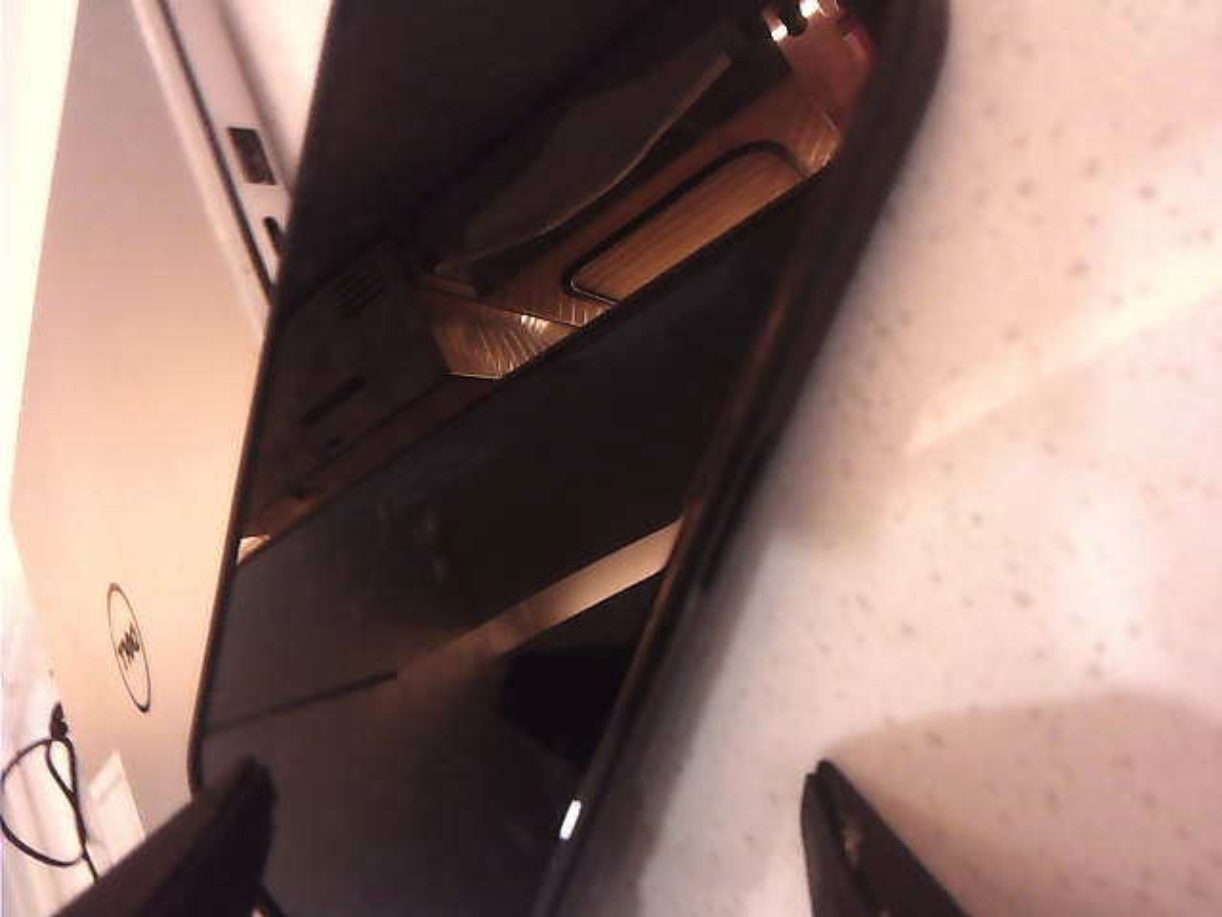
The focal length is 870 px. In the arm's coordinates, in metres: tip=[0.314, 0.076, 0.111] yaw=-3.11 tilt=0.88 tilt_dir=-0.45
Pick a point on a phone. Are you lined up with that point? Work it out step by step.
Phone: pixel (569, 358)
Going straight down, the gripper lands at: (694, 721)
Error right in the image ≈ -0.010 m
Error up in the image ≈ 0.047 m
Image right, in the arm's axes = (cos(yaw), sin(yaw)) = (cos(-3.11), sin(-3.11)) = (-1.000, -0.032)
Image up, in the arm's axes = (-sin(yaw), cos(yaw)) = (0.032, -1.000)
Move = error right · image right + error up · image up = -0.010 · (-1.000, -0.032) + 0.047 · (0.032, -1.000) = (0.012, -0.047) m
New position = tip + move = (0.314, 0.076) + (0.012, -0.047) = (0.326, 0.029) m
Distance to move = √(0.012² + (-0.047)²) = 0.049 m
Lined up (within 0.02 m)? 0.049 ≥ 0.02, so no
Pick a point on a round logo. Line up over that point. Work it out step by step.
Round logo: pixel (125, 631)
Going straight down, the gripper lands at: (694, 721)
Error right in the image ≈ -0.189 m
Error up in the image ≈ -0.040 m (as if seen from straight overhead; perspective puts the point's pixel above the landing spot)
Image right, in the arm's axes = (cos(yaw), sin(yaw)) = (cos(-3.11), sin(-3.11)) = (-1.000, -0.032)
Image up, in the arm's axes = (-sin(yaw), cos(yaw)) = (0.032, -1.000)
Move = error right · image right + error up · image up = -0.189 · (-1.000, -0.032) + (-0.040) · (0.032, -1.000) = (0.188, 0.046) m
New position = tip + move = (0.314, 0.076) + (0.188, 0.046) = (0.502, 0.122) m
Distance to move = √(0.188² + 0.046²) = 0.194 m
Already lined up (within 0.02 m)? 0.194 ≥ 0.02, so no
